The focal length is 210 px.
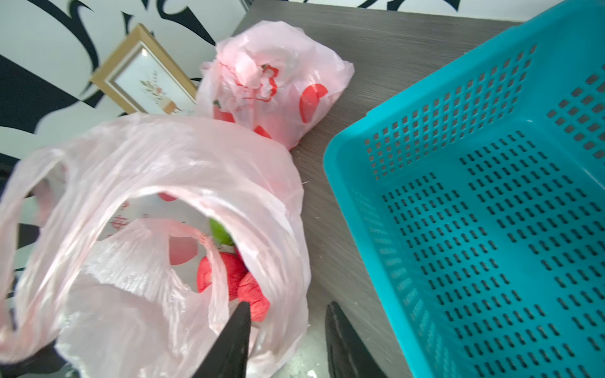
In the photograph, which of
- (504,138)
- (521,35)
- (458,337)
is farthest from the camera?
(504,138)

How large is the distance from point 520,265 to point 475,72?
18.3 cm

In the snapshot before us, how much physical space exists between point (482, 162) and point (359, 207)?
174 millimetres

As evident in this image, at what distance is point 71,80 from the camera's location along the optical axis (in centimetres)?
44.5

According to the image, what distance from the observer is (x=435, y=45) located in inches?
13.01

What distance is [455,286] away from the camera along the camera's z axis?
0.23 meters

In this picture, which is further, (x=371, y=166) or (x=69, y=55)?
(x=69, y=55)

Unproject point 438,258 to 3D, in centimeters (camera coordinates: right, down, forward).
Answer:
(16.7, 7.3, 24.3)

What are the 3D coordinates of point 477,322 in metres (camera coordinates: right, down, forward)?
(0.187, 0.124, 0.213)

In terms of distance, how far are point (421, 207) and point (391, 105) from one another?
0.13m

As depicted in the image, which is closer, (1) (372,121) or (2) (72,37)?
(1) (372,121)

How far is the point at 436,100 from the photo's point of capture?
0.21 meters

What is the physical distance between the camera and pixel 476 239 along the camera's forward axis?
0.23 metres

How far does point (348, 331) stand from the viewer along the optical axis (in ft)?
0.24

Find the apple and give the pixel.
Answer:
(235, 278)

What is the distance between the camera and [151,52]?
0.39 metres

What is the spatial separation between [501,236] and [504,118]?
0.13 meters

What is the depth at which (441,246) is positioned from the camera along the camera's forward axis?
0.24 m
